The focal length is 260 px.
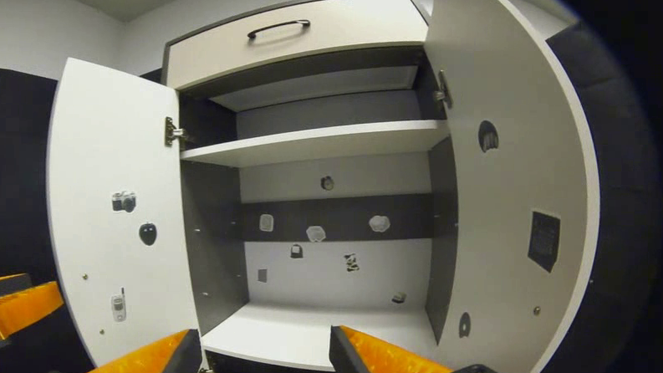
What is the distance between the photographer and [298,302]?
0.608m

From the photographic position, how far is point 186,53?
346 millimetres

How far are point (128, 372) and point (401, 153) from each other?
23.79 inches

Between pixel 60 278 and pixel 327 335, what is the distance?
1.656ft

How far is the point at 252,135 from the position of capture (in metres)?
0.621

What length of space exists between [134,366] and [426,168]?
0.609 meters

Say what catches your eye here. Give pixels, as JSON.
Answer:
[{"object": "white double-door shoe cabinet", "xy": [310, 155]}]

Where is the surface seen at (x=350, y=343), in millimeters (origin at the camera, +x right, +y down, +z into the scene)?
(17, 92, 110)

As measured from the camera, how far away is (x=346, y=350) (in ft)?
0.338

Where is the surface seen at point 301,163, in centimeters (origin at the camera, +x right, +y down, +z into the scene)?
(-7.2, -6.4, 61.8)

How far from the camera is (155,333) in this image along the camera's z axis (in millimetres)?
263

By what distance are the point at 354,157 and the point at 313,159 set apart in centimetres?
10.0

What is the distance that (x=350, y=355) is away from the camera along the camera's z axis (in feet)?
0.322

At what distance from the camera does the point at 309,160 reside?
24.16 inches

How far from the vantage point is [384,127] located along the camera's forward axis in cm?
36.0
